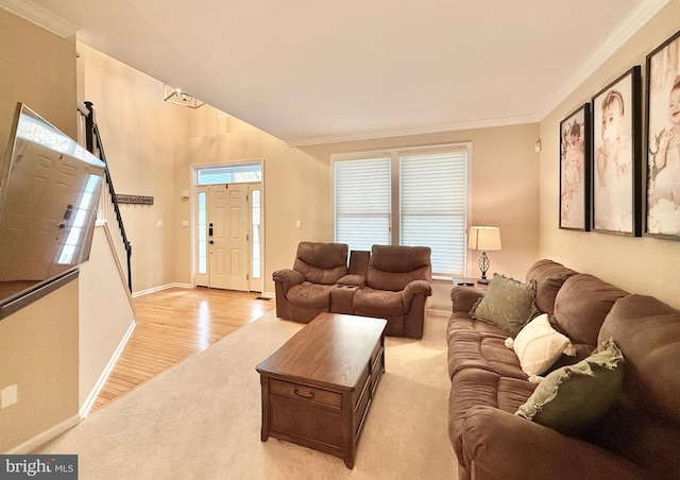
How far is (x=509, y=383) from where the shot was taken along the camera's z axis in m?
1.64

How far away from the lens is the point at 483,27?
1.93m

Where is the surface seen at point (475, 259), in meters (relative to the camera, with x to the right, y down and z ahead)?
(1.79, 0.26, 3.96)

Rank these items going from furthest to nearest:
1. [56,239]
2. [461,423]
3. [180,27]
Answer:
[180,27], [56,239], [461,423]

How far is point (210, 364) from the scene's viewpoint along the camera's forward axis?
270 cm

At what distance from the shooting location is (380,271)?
3.92m

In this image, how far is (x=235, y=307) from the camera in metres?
4.52

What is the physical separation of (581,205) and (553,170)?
921 mm

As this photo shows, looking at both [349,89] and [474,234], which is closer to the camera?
[349,89]

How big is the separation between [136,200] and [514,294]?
18.3 feet

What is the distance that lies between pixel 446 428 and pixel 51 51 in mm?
3337

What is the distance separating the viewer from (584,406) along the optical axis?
1045 mm

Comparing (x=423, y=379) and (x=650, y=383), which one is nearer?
(x=650, y=383)

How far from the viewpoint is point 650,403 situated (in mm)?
1028

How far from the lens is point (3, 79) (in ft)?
5.16

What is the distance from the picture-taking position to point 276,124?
156 inches

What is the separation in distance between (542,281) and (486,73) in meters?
1.80

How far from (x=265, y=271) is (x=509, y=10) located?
14.7ft

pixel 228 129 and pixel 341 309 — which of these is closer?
pixel 341 309

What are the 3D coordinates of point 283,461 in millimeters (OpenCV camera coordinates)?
(-305, 1190, 1610)

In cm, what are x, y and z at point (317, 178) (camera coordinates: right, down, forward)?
(-36, -96, 471)

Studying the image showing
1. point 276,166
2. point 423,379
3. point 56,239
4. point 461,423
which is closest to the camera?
point 461,423

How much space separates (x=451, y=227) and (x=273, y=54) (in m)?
2.99
